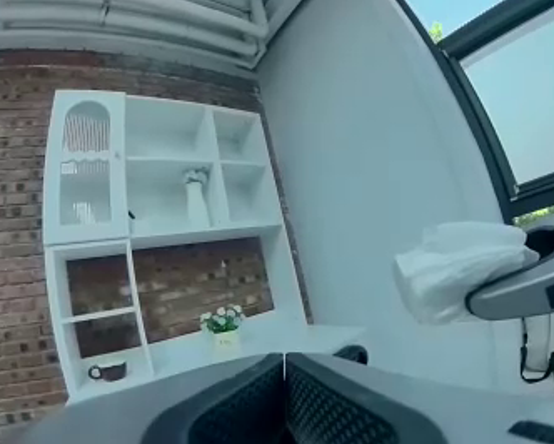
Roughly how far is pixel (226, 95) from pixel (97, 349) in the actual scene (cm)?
170.6 centimeters
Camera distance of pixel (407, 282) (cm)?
19.0 centimeters
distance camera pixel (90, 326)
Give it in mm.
899 millimeters
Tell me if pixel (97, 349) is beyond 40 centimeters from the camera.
Yes
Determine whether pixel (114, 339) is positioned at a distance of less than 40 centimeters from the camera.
No
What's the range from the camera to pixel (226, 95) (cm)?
168.7 centimeters
